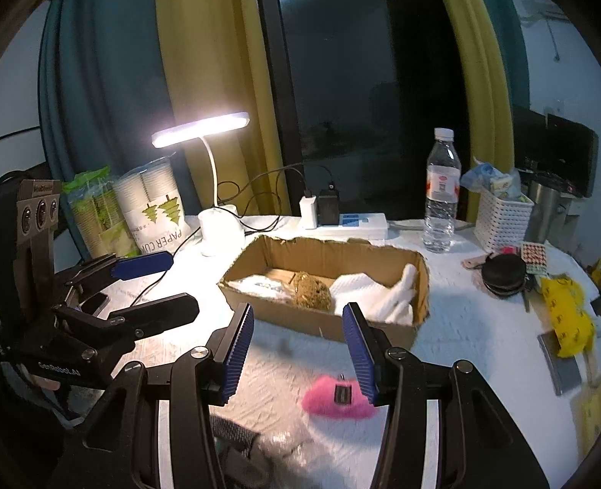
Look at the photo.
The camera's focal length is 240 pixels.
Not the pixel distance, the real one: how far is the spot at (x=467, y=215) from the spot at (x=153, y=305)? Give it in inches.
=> About 42.7 in, straight-line.
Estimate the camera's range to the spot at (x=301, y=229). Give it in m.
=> The camera is 0.490 m from the spot at (x=301, y=229).
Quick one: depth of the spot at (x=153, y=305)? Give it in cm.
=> The depth is 10.4 cm.
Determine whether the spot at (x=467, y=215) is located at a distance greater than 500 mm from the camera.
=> yep
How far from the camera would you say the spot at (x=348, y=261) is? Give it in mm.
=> The camera is 345 mm from the spot at (x=348, y=261).
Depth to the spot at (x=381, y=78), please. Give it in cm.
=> I'd estimate 70.3 cm.
